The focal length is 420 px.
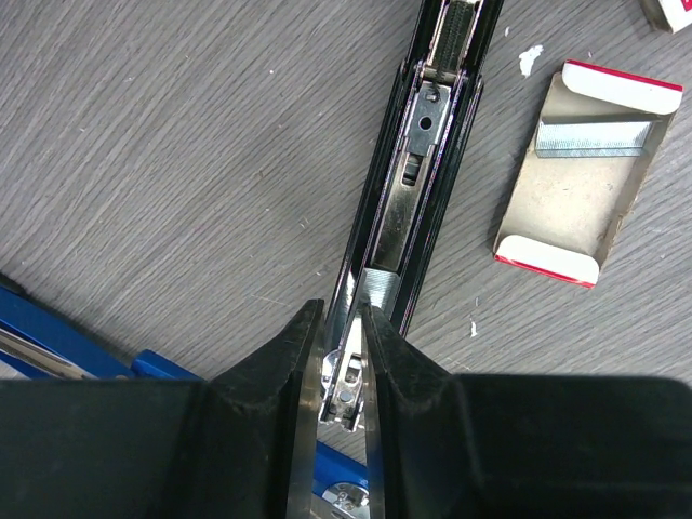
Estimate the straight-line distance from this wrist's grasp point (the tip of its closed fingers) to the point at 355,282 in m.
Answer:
0.015

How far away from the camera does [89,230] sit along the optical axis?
0.209 m

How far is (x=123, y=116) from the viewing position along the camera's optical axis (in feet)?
0.617

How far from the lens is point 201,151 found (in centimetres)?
18.5

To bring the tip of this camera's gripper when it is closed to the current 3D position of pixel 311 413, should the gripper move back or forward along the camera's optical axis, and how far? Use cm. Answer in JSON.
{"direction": "back", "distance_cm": 3.9}

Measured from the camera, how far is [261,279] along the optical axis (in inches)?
7.73

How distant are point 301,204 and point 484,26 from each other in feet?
0.311

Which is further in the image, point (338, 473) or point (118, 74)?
point (338, 473)

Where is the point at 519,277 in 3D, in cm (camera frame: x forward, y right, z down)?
(17.1, 7.0, 0.7)

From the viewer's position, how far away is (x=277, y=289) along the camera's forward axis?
7.72 inches

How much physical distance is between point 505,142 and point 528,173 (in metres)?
0.015

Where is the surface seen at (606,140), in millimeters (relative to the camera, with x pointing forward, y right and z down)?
(144, 89, -41)

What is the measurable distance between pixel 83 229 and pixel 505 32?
0.207 metres

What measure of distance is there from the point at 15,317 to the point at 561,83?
0.860 ft

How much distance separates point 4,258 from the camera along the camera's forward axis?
0.225 metres

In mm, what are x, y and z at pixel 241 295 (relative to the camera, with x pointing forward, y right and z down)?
(201, -50, 16)

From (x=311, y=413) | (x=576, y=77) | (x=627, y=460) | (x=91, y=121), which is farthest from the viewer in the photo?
(x=91, y=121)

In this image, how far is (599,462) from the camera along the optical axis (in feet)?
0.102

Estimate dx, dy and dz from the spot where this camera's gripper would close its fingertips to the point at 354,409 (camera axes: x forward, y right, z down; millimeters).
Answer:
(21, 5, 43)

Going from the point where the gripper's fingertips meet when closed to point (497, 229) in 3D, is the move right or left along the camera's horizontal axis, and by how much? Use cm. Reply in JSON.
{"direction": "right", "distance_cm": 6.2}

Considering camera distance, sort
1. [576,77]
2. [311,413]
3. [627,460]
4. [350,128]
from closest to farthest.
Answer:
1. [627,460]
2. [311,413]
3. [576,77]
4. [350,128]

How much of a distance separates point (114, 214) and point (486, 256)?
0.173 meters

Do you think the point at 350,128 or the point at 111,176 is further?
the point at 111,176

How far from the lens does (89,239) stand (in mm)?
210

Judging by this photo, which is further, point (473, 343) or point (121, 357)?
point (121, 357)

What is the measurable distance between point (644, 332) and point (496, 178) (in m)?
0.086

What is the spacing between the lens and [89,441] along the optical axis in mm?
32
